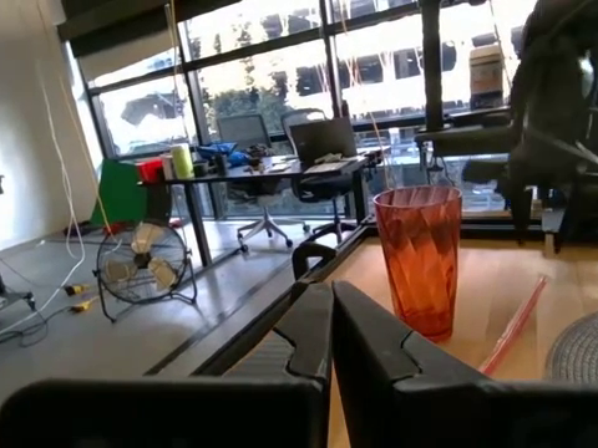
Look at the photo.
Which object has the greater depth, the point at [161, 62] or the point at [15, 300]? the point at [161, 62]
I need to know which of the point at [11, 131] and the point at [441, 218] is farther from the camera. the point at [11, 131]
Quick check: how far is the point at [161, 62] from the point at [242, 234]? 2.07 m
